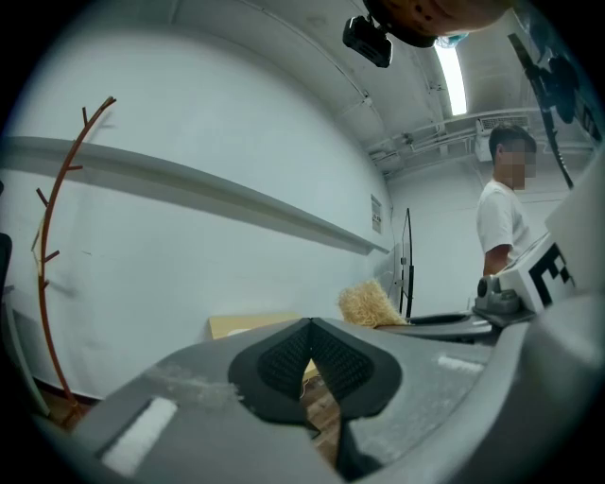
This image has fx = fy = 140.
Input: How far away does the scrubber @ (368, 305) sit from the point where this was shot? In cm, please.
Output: Somewhere near 13.5 centimetres.
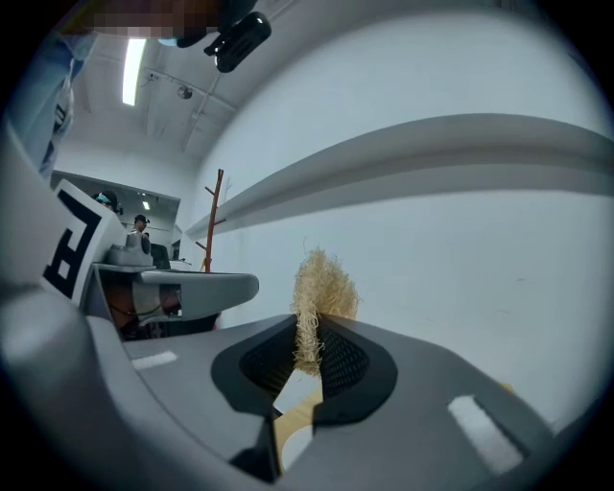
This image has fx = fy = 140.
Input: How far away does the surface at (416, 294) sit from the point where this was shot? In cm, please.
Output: Somewhere near 34.8 centimetres.
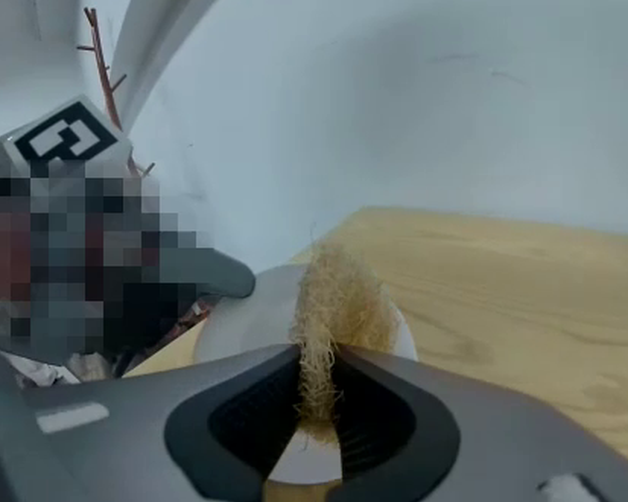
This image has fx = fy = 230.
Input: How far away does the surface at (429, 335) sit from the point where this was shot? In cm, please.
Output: Somewhere near 18.1 centimetres.
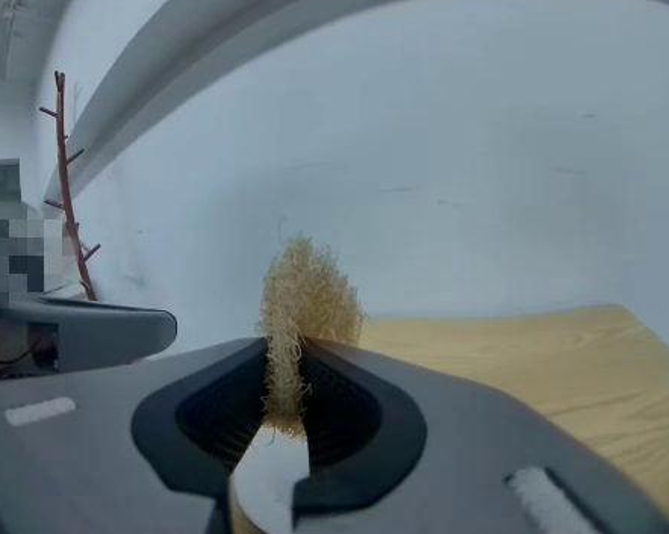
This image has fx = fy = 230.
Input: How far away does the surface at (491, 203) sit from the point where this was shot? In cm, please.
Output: Somewhere near 32.9 centimetres.
